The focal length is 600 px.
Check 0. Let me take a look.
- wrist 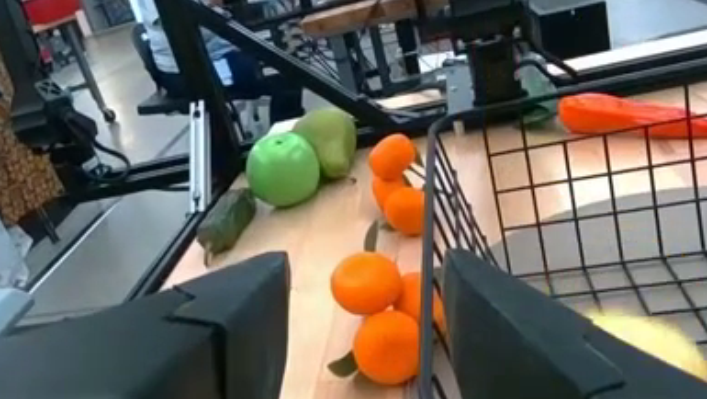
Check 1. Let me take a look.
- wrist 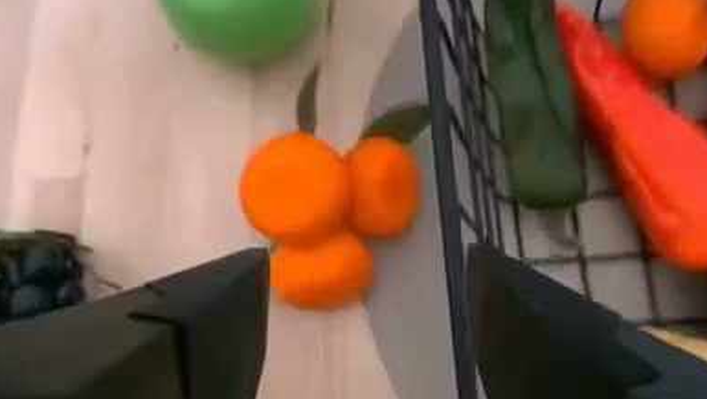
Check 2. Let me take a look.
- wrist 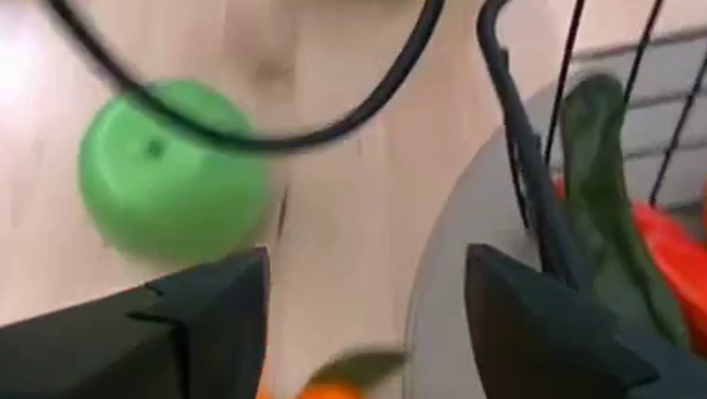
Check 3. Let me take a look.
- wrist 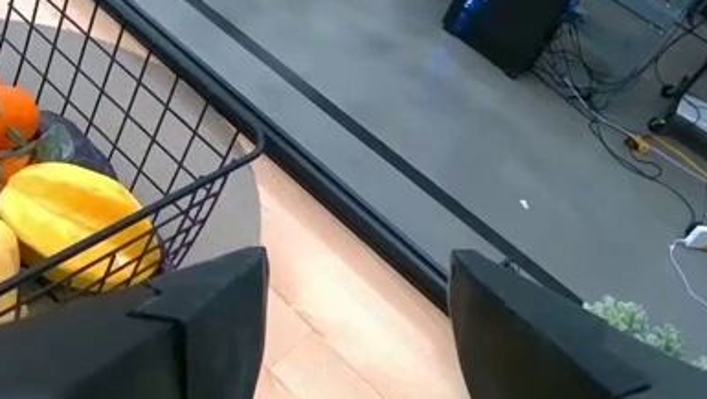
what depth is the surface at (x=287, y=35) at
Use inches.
84.3 inches

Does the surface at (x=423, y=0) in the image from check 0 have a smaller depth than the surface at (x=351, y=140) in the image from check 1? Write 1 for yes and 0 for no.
0

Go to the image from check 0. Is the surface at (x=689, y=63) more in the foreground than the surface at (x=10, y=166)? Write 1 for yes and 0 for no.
1

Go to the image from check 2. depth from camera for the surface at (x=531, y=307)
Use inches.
3.3 inches

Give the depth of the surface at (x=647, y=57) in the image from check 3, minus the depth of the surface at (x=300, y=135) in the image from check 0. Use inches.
75.9 inches

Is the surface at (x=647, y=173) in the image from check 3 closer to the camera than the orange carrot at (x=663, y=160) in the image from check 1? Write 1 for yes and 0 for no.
0

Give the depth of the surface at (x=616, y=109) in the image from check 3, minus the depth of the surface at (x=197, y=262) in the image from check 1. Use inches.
97.4 inches

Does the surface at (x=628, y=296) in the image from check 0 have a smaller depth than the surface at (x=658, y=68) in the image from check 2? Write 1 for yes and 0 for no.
0

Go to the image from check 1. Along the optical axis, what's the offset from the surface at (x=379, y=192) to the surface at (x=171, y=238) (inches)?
2.6 inches

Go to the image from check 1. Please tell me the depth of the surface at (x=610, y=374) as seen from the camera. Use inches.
2.6 inches

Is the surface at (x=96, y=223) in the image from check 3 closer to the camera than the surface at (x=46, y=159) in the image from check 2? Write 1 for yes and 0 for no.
0

